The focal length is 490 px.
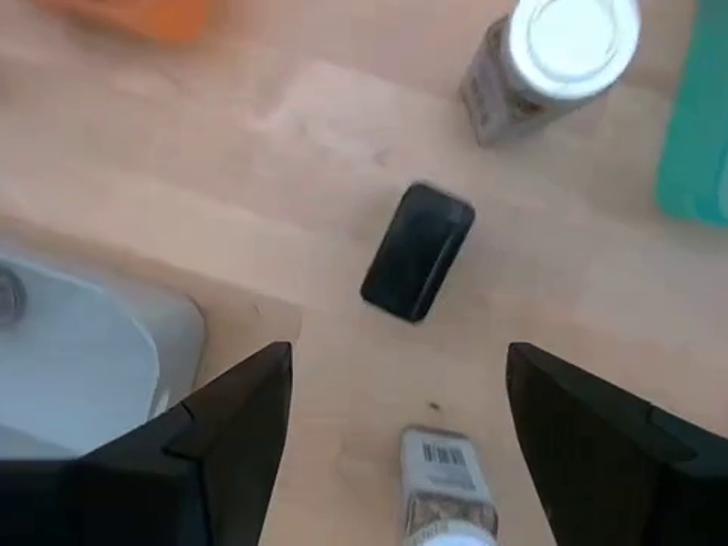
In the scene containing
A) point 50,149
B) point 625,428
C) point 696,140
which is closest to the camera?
point 625,428

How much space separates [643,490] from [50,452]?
0.353m

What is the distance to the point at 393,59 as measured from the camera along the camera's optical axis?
278 mm

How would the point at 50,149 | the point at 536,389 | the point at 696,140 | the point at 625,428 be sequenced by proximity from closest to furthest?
the point at 625,428 < the point at 536,389 < the point at 696,140 < the point at 50,149

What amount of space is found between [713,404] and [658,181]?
0.136 m

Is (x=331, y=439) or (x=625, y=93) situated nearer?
(x=625, y=93)

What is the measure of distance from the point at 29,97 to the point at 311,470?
28.9cm

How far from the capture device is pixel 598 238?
11.21 inches

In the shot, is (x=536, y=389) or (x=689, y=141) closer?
(x=536, y=389)

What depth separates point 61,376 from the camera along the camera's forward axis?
31.2 centimetres

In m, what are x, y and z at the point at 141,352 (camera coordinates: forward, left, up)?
(0.307, 0.141, -0.051)

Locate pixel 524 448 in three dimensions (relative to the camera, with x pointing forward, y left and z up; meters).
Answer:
(0.097, -0.032, -0.035)

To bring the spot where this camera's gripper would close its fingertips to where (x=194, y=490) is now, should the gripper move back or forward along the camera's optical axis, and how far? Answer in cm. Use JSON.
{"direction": "back", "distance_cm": 5.2}

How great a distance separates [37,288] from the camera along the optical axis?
1.000 ft

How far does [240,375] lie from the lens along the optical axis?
0.280 feet

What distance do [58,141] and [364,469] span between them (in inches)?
10.95

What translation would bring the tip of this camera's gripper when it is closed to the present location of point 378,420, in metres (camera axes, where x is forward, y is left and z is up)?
(0.196, -0.001, -0.073)

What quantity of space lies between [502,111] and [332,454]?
0.733 ft

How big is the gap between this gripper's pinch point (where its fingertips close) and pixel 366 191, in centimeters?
19.1

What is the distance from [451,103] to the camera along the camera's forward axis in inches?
10.99

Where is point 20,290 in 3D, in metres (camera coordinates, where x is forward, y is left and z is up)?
(0.299, 0.215, -0.011)

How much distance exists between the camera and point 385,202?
0.945ft

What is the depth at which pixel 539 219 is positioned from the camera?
28.5cm

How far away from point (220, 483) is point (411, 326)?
0.237 meters

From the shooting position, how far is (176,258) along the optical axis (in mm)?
299

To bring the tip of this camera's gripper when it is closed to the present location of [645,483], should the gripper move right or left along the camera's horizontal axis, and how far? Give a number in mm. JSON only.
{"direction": "right", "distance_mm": 28}

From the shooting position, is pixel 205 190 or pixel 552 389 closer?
pixel 552 389
